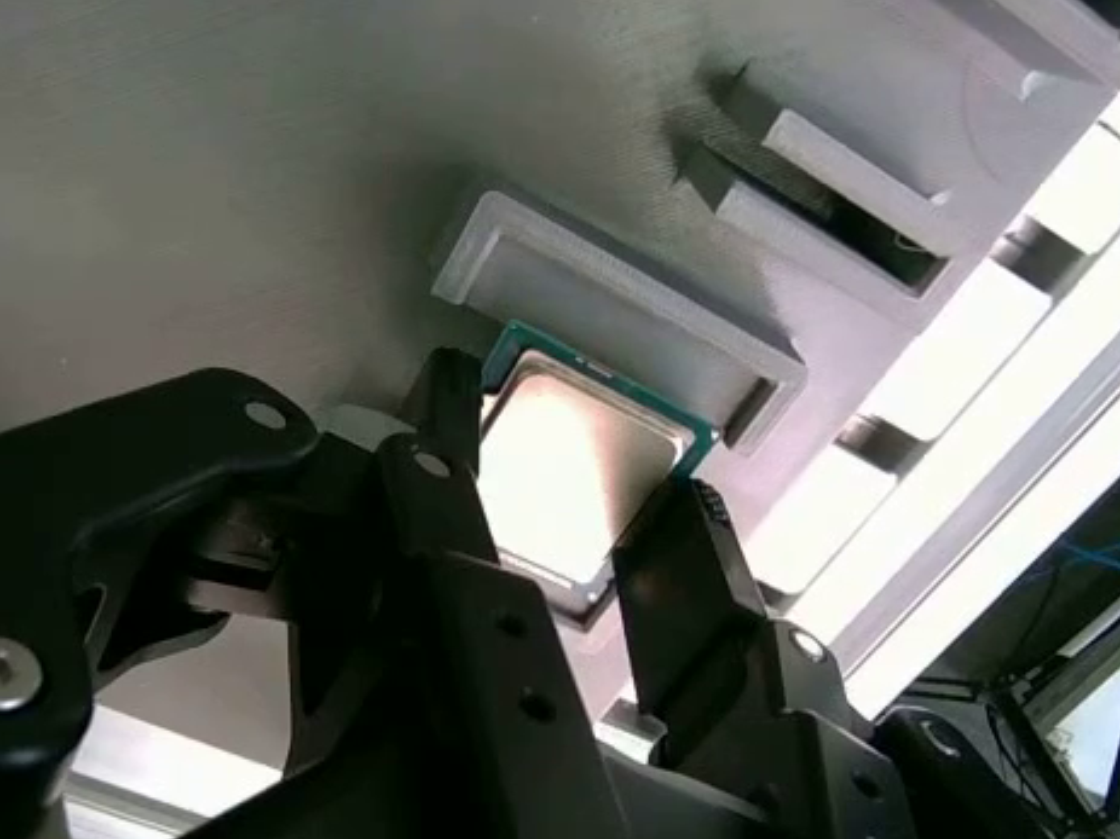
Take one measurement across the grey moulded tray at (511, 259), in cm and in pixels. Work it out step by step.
Real size ≈ 5.9 cm
Edge pixels: (449, 229), (789, 405)
Size in pixels = √((789 - 449)² + (405 - 229)²) = 383 px
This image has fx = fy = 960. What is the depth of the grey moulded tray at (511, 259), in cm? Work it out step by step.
Depth = focal length × real size / size in pixels = 960 × 5.9 / 383 = 14.8 cm
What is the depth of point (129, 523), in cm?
8.7
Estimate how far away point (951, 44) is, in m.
0.132
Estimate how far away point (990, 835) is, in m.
0.099
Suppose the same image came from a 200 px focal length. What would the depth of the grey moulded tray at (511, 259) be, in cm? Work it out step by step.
Depth = focal length × real size / size in pixels = 200 × 5.9 / 383 = 3.1 cm
